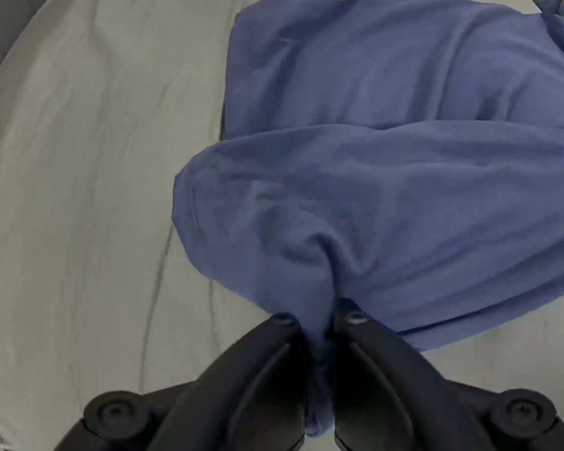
The camera sees the spot at column 96, row 283 at a depth of 178 mm.
A string stretched from the spot at column 96, row 283 to the spot at column 85, row 106 would measure 175 mm.
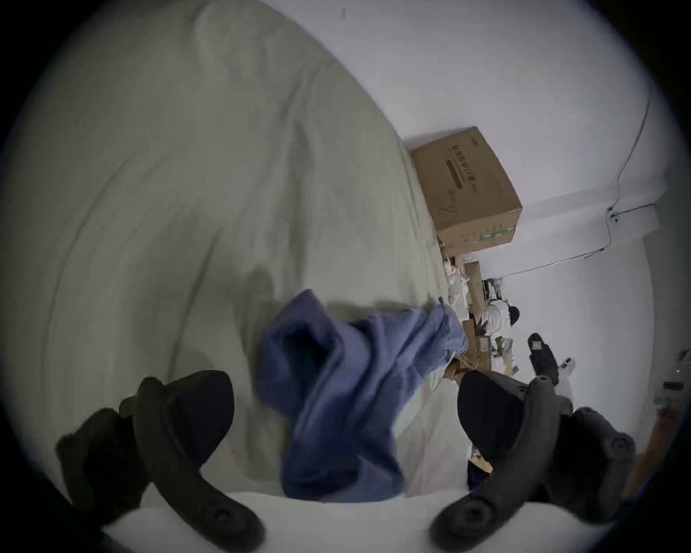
The camera sees the spot at column 422, row 280 at a depth of 487 mm.
A string stretched from the spot at column 330, row 222 to the spot at column 192, row 273 would measure 149 mm.
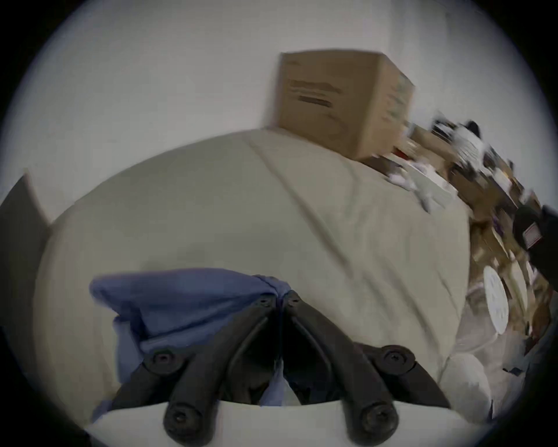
The camera sees the spot at column 392, row 162 at a depth of 693 mm.
A string stretched from the spot at column 399, row 315 to the spot at column 138, row 262 would measure 492 mm.
